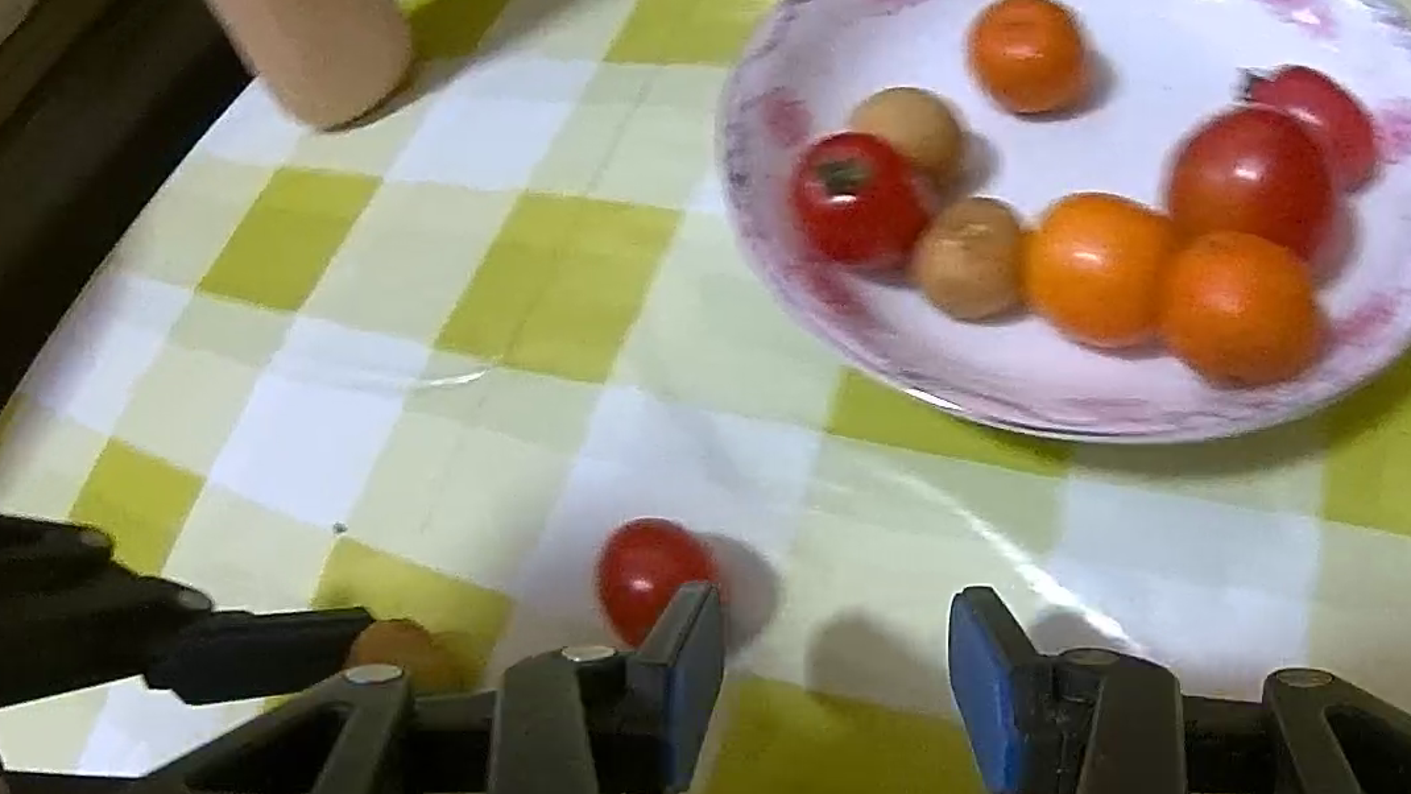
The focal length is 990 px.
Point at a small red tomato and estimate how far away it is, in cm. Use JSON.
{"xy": [864, 211], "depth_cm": 20.5}
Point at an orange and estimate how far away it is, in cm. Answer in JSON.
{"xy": [1237, 318], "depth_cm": 17.0}
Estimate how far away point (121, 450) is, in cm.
24.8
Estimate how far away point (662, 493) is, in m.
0.22
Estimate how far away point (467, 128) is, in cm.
29.8
